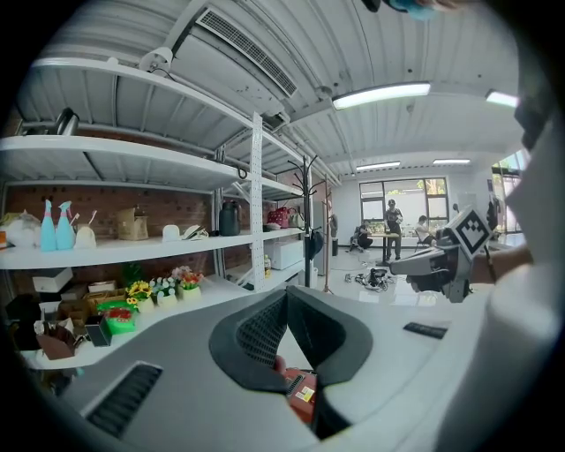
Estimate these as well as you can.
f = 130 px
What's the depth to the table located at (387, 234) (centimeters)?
around 277.7 cm

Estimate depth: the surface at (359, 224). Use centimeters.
around 473.9 cm

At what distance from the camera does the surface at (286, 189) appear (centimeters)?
around 121.5 cm

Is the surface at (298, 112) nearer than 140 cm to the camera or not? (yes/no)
no

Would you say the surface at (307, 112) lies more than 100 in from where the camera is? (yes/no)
no

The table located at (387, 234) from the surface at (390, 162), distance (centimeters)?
around 188.4 cm

